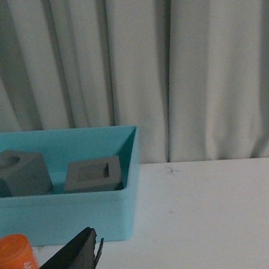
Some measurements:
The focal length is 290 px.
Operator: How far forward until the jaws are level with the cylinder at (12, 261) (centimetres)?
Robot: Approx. 15.0 cm.
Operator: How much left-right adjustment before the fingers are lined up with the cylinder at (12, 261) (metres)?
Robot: About 0.198 m to the left.
